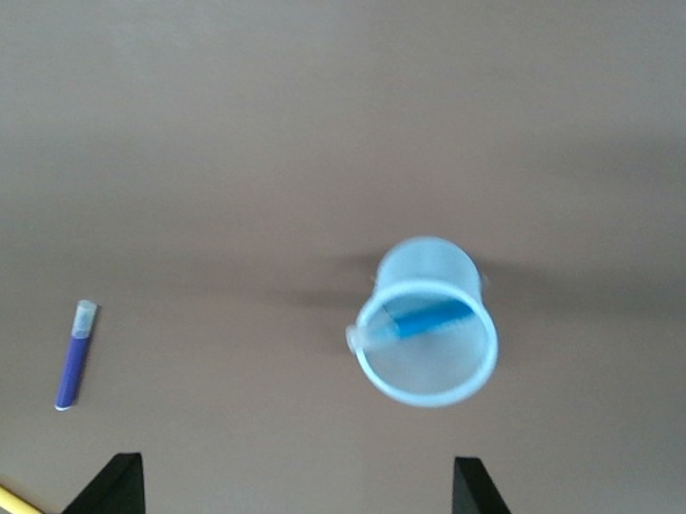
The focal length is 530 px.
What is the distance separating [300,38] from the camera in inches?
14.91

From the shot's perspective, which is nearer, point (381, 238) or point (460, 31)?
point (460, 31)

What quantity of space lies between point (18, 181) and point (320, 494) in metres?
0.406

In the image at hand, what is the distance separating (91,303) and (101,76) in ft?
0.668

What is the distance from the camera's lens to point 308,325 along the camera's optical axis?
1.495 ft

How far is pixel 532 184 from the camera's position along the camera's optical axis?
38.5 centimetres

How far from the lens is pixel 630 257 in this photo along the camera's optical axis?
39.0cm

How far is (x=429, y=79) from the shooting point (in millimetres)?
373

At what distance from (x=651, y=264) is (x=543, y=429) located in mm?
165

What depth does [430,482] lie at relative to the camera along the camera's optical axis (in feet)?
1.607

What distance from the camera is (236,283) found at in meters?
0.454

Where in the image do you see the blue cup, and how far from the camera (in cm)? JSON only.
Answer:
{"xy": [430, 269], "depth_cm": 35.1}

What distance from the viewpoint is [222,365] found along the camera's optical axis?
0.485 metres

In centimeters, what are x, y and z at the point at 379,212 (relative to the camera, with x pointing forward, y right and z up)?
(41.1, 2.8, 3.4)

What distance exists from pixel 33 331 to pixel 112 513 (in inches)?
18.00

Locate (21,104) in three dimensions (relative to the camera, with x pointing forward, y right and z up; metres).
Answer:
(0.432, -0.265, 0.126)

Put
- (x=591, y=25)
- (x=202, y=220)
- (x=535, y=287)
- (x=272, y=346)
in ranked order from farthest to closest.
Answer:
(x=272, y=346) > (x=202, y=220) > (x=535, y=287) > (x=591, y=25)

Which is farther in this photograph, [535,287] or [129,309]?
[129,309]
